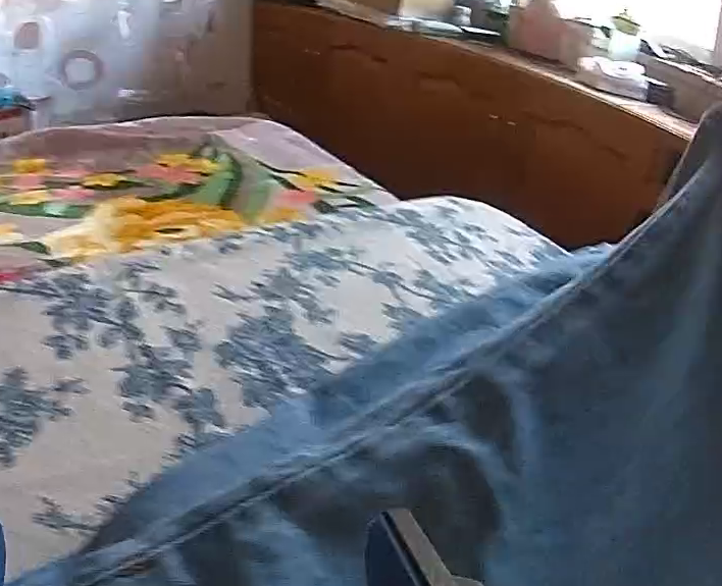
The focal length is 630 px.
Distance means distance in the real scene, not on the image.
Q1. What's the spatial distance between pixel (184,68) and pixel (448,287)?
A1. Roughly 1.97 metres.

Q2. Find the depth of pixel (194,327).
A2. 0.30 metres.

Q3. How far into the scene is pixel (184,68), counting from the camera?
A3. The depth is 2.07 metres.

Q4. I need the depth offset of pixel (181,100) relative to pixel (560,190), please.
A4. By about 0.58 metres.

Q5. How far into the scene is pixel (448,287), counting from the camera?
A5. I'd say 0.38 metres.

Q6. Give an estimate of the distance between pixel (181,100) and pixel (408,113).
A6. Looks like 0.84 metres.

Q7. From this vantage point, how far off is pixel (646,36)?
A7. I'd estimate 1.60 metres.

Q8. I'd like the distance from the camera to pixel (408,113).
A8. Roughly 1.80 metres.

